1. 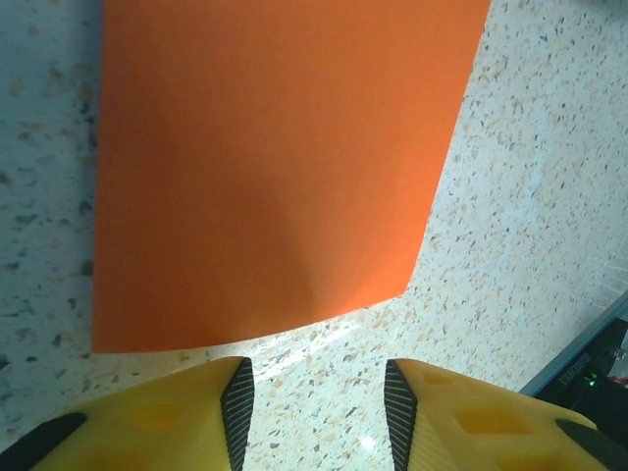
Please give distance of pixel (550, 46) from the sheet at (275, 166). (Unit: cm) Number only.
12.1
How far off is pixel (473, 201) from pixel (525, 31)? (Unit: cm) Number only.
5.9
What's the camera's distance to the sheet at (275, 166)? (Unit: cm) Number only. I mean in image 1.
8.8
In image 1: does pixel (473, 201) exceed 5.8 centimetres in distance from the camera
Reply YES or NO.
YES
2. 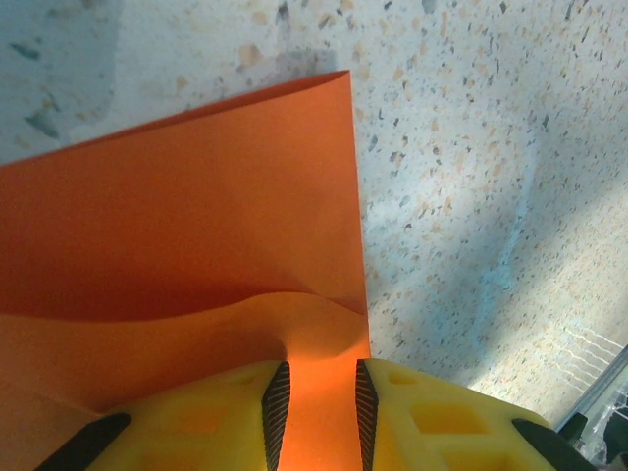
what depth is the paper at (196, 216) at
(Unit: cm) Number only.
6.5
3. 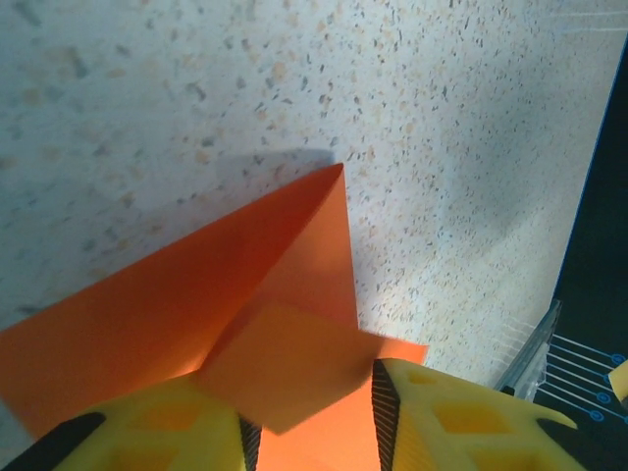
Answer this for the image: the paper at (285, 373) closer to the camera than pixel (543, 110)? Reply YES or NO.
YES
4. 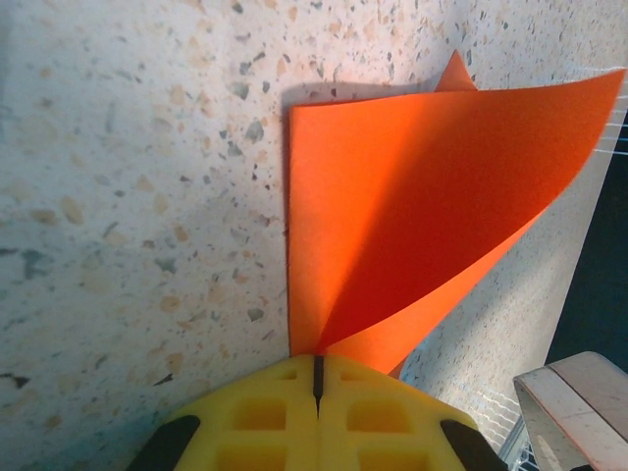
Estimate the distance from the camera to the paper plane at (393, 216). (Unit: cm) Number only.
9.3
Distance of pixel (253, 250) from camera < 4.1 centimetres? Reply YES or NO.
NO
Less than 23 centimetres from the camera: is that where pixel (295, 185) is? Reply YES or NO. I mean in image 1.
YES
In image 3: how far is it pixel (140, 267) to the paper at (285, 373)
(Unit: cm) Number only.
3.8
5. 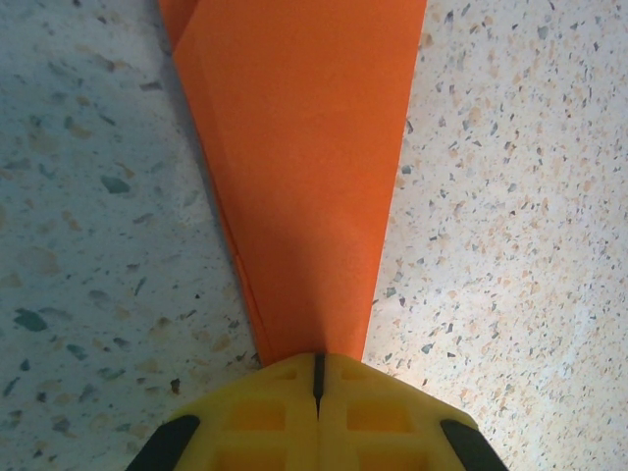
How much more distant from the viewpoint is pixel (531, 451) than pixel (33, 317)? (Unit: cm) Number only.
10.1
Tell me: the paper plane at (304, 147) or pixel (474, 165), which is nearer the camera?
paper plane at (304, 147)
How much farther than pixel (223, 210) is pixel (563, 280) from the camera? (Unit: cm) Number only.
6.9
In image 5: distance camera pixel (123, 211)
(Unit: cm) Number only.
6.6
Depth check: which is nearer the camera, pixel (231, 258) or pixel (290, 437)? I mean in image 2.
pixel (231, 258)
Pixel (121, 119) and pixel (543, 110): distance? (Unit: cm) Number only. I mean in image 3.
27.6
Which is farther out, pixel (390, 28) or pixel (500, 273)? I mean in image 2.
pixel (500, 273)
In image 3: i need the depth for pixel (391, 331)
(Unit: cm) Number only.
17.8
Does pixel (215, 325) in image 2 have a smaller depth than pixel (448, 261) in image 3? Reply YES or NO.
YES
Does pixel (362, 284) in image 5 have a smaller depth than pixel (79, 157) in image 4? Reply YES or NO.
NO
